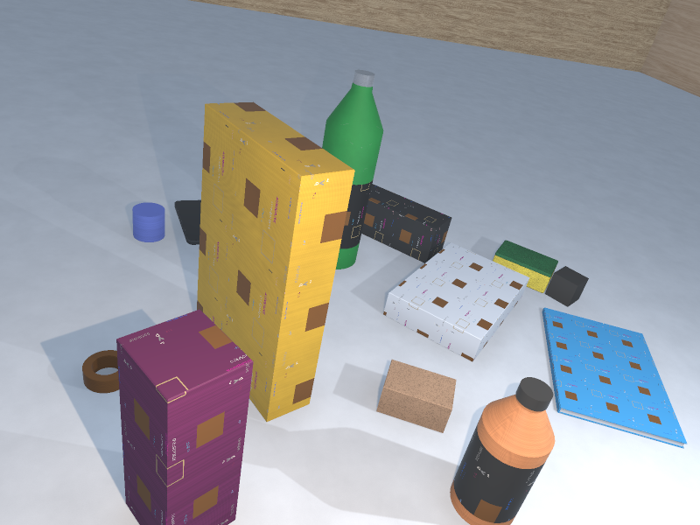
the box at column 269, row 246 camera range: 53.1 cm
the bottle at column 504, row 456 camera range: 50.0 cm
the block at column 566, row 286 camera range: 93.7 cm
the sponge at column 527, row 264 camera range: 96.4 cm
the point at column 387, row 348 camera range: 76.6 cm
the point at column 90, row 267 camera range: 80.3 cm
